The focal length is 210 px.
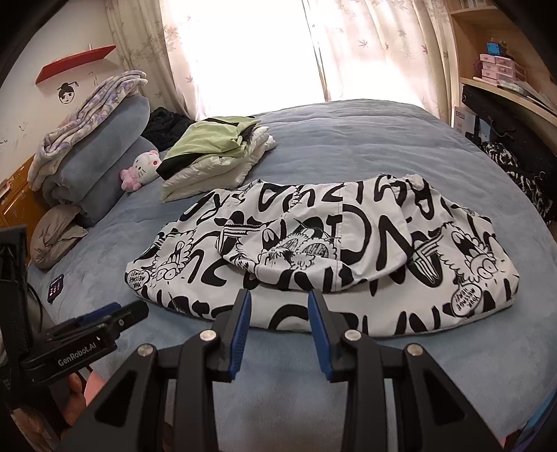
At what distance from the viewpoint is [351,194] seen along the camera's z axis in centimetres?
32.8

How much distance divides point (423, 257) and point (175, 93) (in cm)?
164.9

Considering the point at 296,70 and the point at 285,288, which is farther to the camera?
the point at 296,70

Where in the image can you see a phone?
[56, 287]

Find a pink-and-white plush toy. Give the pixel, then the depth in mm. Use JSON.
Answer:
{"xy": [143, 169], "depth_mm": 714}

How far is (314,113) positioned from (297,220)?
85.5 cm

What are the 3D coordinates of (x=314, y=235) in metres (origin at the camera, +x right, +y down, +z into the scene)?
(0.046, -0.005, 0.279)

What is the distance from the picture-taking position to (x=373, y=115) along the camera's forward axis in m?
0.759

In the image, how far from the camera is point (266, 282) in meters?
0.234

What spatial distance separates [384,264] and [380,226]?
0.217 ft

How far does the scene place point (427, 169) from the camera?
415 mm

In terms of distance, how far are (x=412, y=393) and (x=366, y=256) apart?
196 millimetres

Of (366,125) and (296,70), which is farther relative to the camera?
(296,70)

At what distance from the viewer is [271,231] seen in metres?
0.319

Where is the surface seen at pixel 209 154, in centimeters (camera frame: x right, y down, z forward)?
(-17.6, -21.1, 48.4)

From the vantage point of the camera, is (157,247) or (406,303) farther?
(157,247)

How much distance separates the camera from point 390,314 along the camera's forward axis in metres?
0.197

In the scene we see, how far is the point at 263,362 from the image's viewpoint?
192mm

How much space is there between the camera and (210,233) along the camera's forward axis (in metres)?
0.346
